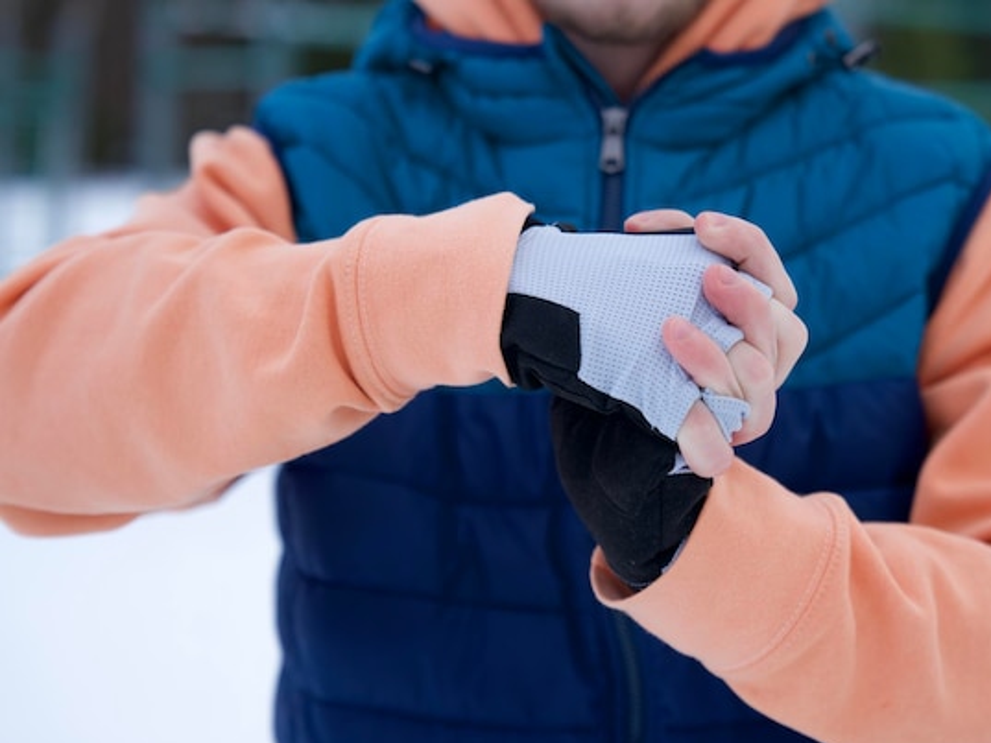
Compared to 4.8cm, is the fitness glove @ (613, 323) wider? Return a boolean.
True
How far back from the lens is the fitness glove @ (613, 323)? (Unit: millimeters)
It's roughly 1018mm from the lens.
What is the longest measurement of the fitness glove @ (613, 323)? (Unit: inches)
Roughly 5.5in at its longest.
